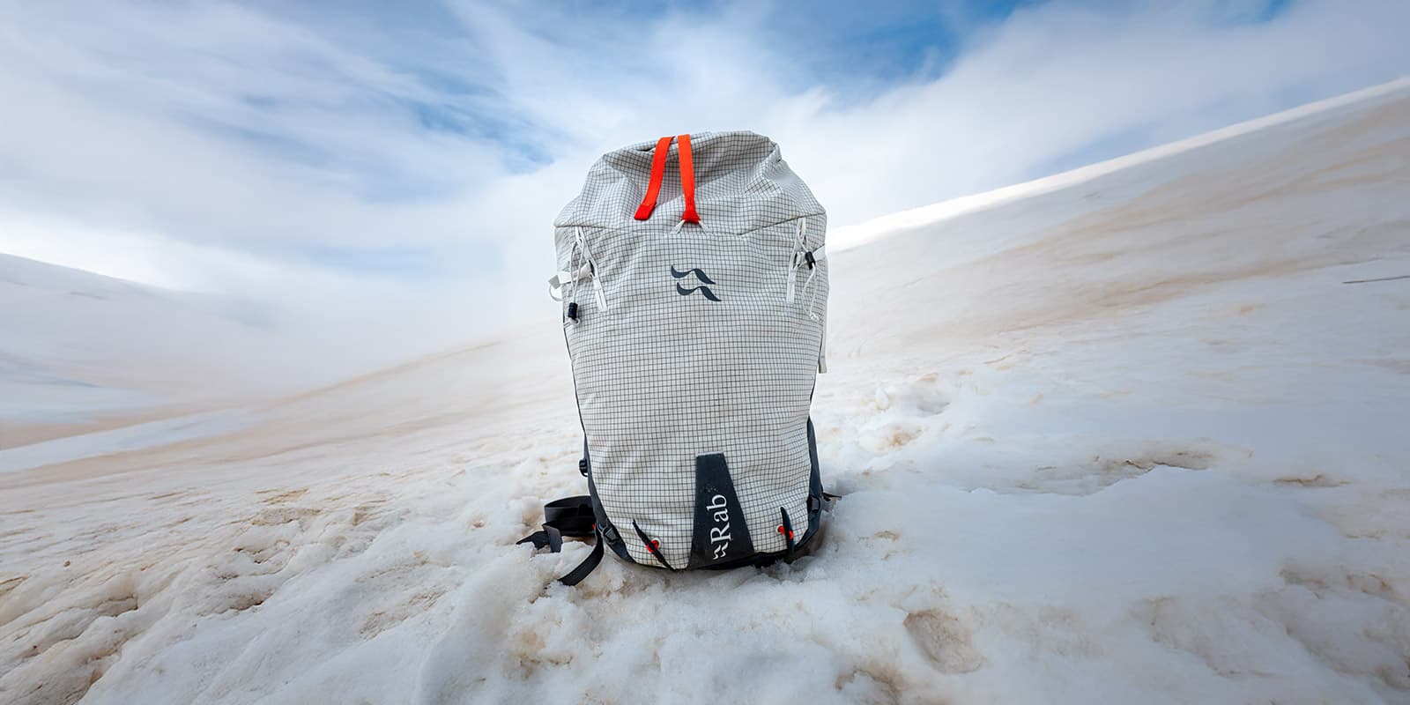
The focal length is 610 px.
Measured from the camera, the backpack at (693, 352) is 704mm away.
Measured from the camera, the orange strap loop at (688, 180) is 781mm away.
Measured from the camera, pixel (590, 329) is 741mm away.
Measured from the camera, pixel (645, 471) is 702mm away.
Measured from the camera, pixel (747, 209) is 778mm away.
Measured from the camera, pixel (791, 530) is 698mm away.
